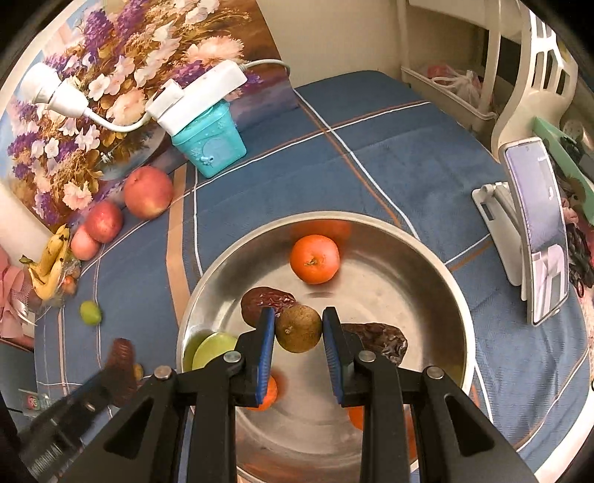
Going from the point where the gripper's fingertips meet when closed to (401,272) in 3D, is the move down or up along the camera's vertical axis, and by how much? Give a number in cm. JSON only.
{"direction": "up", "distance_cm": 2.3}

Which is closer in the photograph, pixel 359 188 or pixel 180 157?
pixel 359 188

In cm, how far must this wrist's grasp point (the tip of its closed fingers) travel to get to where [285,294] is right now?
5.4

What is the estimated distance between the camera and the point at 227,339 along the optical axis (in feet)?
0.562

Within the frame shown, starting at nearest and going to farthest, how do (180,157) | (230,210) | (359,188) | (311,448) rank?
(311,448) → (359,188) → (230,210) → (180,157)

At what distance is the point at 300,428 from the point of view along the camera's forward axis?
149mm

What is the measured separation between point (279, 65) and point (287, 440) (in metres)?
0.448

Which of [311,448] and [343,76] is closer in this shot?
[311,448]

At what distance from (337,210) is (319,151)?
9.4cm

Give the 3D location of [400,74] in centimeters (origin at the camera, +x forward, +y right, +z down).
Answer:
(33.7, 22.4, -39.0)

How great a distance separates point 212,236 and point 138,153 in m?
0.229

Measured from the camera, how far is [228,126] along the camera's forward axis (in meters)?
0.242

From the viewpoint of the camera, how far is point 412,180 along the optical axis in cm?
21.1

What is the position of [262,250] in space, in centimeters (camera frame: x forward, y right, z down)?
(19.8, -3.0, -0.4)

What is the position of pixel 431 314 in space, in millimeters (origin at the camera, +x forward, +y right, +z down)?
(150, 105, 46)

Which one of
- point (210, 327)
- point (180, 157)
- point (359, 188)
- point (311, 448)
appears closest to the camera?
point (311, 448)

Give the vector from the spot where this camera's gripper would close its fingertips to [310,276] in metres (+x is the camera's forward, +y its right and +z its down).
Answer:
(0.045, 0.010, -0.020)

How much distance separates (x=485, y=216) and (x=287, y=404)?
10.30 inches

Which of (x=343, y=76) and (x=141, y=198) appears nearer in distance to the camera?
(x=141, y=198)

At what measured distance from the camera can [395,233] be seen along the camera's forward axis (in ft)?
0.532

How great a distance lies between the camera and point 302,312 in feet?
0.382

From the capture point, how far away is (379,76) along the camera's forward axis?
0.318 metres

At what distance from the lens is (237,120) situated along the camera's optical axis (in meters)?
0.304

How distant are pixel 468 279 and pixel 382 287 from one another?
0.277 feet

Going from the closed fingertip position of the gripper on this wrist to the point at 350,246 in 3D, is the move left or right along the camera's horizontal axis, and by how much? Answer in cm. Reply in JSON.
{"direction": "right", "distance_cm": 4.4}

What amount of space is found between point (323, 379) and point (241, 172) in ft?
0.829

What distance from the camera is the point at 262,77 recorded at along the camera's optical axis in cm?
25.9
